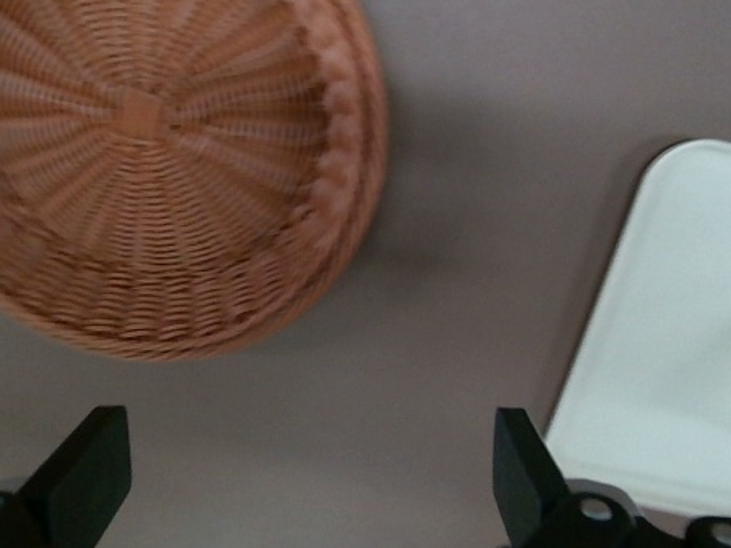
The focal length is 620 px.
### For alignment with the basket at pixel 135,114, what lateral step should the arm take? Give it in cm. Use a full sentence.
The off-center distance of the basket at pixel 135,114 from the gripper centerline is 12.7 centimetres to the left.

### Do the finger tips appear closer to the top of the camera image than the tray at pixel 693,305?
No.

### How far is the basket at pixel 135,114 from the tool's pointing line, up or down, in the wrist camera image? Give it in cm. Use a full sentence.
In the gripper's frame, the basket at pixel 135,114 sits relative to its pointing line, up or down, at 7.8 centimetres up.

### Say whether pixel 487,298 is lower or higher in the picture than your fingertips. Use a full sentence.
Pixel 487,298 is higher in the picture.

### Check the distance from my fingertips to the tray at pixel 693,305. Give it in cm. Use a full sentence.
The tray at pixel 693,305 lies roughly 33.9 centimetres from the fingertips.

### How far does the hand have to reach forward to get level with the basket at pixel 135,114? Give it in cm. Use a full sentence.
The axial distance from the jaws to the basket at pixel 135,114 is 23.7 centimetres.

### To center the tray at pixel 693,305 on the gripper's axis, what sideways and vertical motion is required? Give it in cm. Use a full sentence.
To center the tray at pixel 693,305 on the tool axis, the gripper moves 23.3 centimetres to the right and 4.7 centimetres down.

